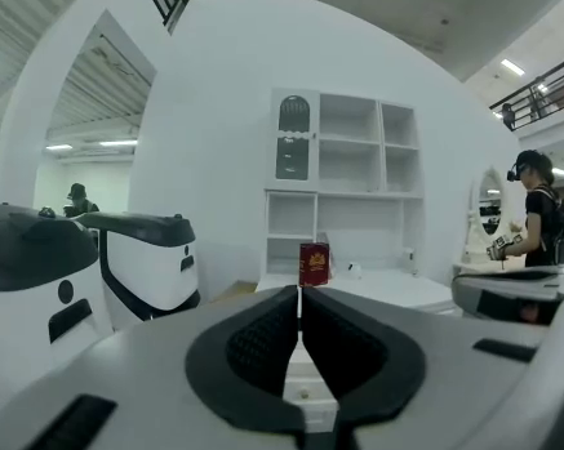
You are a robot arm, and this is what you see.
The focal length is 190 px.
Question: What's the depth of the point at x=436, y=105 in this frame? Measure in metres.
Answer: It's 1.229 metres away.

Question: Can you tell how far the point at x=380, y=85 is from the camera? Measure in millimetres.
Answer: Looks like 1235 millimetres.

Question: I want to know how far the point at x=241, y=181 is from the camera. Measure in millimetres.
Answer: The point at x=241, y=181 sits about 1332 millimetres away.

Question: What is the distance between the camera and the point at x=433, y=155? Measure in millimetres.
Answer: The point at x=433, y=155 sits about 1253 millimetres away.

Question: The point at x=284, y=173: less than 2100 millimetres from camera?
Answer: yes

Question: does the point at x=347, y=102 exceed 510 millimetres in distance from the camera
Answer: yes

